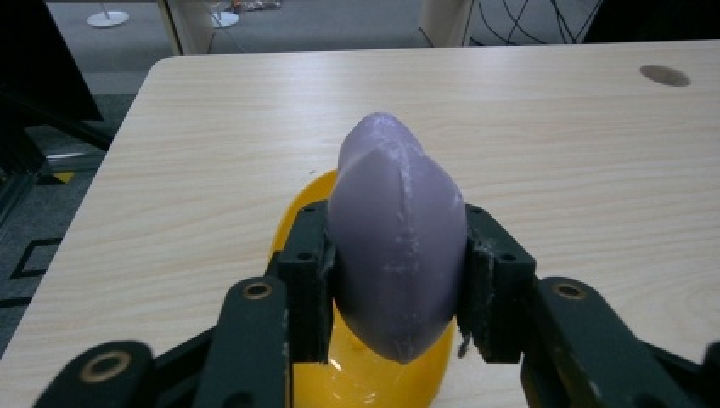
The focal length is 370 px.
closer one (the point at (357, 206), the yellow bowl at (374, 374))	the point at (357, 206)
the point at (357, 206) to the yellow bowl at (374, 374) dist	111 mm
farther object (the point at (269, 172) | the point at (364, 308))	the point at (269, 172)
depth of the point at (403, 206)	74 mm
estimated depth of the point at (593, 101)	371 mm
